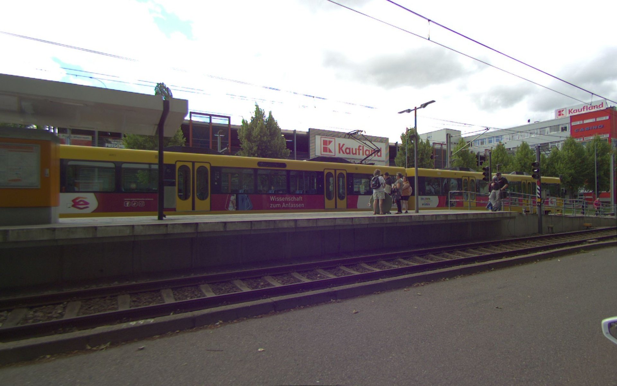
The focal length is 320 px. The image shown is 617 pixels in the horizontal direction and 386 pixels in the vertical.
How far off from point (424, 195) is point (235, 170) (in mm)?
11878

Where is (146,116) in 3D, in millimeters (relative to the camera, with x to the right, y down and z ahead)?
(-3958, -1816, 7616)

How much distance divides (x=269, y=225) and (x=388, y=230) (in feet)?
15.4

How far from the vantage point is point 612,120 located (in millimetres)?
79142

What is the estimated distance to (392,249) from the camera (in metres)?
9.59

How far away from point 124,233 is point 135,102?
8.77 feet

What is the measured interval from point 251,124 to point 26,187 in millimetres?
26539

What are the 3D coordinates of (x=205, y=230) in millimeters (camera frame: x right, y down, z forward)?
(-2284, 736, 6839)

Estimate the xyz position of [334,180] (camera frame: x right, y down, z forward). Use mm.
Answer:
(1246, -776, 16958)

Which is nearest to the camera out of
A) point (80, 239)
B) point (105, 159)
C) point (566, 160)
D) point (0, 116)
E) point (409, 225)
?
point (80, 239)

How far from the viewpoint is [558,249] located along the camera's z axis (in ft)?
28.5

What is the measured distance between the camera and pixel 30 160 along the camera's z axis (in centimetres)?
658

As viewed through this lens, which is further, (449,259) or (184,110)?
(449,259)

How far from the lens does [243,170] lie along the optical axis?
17167 mm

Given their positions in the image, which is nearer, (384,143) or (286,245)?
(286,245)

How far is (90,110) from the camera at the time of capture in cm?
705

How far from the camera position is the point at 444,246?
32.8 feet

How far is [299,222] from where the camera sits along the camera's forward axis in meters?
8.01

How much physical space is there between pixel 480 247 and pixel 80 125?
1228 cm

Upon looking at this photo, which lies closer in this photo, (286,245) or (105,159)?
(286,245)

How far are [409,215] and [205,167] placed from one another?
8682 mm

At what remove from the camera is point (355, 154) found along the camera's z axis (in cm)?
5011

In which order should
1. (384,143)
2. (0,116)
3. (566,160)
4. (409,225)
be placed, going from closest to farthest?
(0,116), (409,225), (384,143), (566,160)
